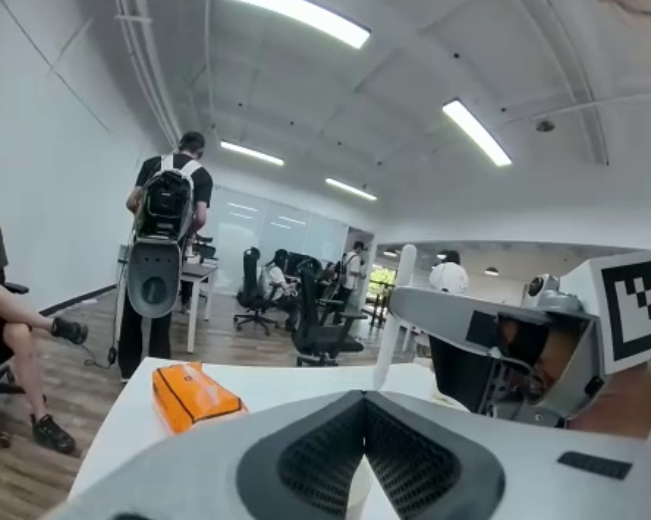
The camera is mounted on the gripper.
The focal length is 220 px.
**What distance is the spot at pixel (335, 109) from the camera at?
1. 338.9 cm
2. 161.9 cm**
1

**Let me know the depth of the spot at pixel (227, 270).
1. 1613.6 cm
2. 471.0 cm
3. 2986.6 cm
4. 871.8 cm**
2

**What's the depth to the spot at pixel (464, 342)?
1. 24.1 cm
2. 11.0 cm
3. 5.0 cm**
2

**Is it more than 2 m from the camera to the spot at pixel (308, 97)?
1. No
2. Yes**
2

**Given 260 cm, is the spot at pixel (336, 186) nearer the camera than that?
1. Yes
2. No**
2

